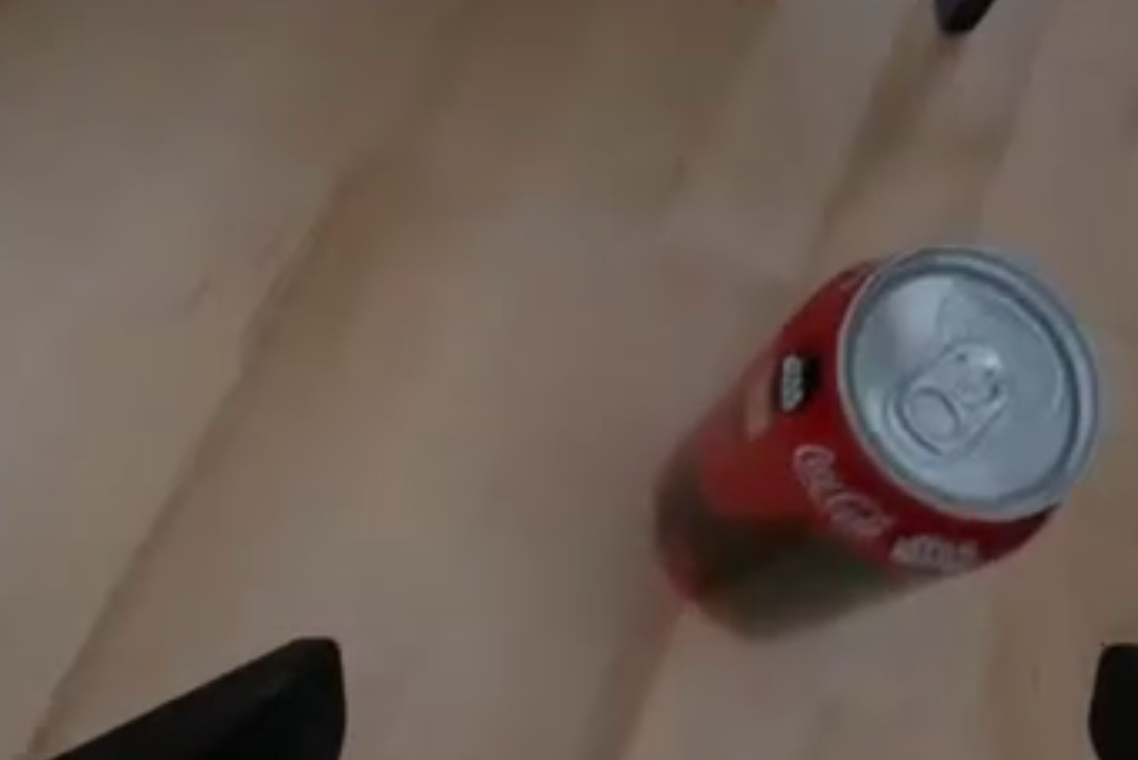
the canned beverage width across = 6.0 centimetres
